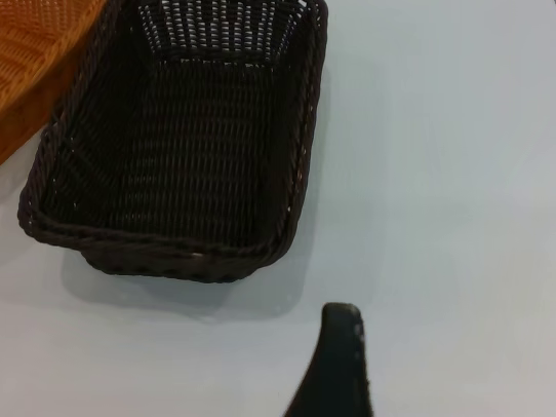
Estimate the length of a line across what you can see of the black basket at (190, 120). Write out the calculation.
Physical span ≈ 20.5 cm
Edge pixels: (68, 93), (310, 156)
Span in pixels = √((310 - 68)² + (156 - 93)²) = 250 px
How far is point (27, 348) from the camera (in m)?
0.483
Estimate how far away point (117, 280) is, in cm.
51.6
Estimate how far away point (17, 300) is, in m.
0.506
